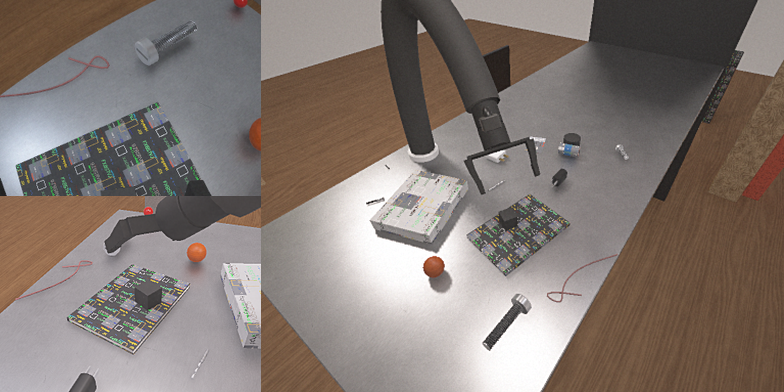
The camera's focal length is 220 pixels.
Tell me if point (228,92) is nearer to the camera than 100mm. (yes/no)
No

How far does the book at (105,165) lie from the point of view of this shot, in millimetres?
244mm

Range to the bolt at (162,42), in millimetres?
307mm

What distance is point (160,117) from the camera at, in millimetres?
269mm

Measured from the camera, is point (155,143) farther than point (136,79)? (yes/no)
No

